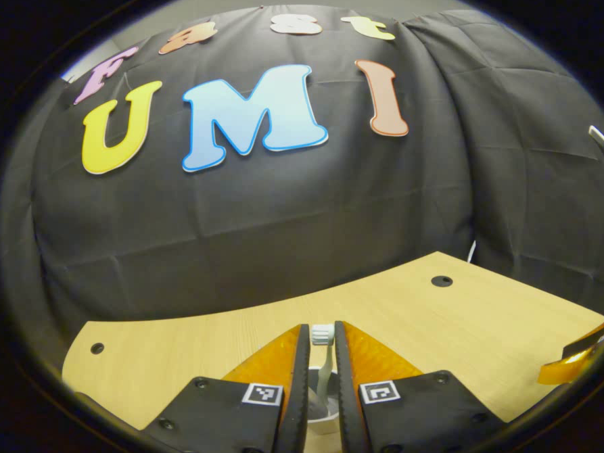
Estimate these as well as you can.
estimated depth of the surface at (433, 107) ... 627 mm
the surface at (303, 205) z-depth ... 568 mm
depth of the surface at (184, 304) ... 526 mm
